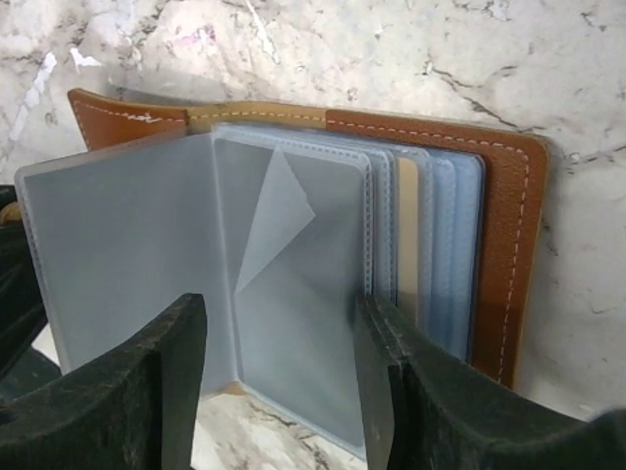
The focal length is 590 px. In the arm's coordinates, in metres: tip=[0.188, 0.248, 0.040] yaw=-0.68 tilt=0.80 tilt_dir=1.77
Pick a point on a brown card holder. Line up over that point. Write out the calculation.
Brown card holder: pixel (115, 121)
Spot straight below the gripper: (315, 283)
Gap right in the image ≈ -0.074 m
Gap up in the image ≈ 0.036 m
Image right, in the arm's axes = (cos(yaw), sin(yaw)) = (cos(-0.68), sin(-0.68)) = (0.778, -0.629)
Image up, in the arm's axes = (-sin(yaw), cos(yaw)) = (0.629, 0.778)
Move = gap right × image right + gap up × image up = -0.074 × (0.778, -0.629) + 0.036 × (0.629, 0.778) = (-0.035, 0.075) m
New position = tip + move = (0.188, 0.248) + (-0.035, 0.075) = (0.153, 0.323) m
Distance to move = √((-0.035)² + 0.075²) = 0.083 m
Lined up before moving (within 0.02 m)? 0.083 ≥ 0.02, so no
